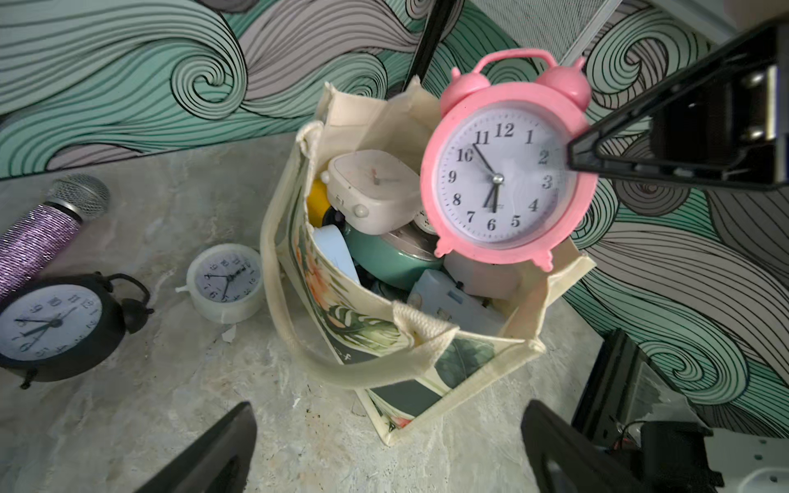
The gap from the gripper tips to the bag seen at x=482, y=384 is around 12.6 cm.
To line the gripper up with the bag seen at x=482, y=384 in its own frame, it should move 6.6 cm to the right and 7.9 cm down.
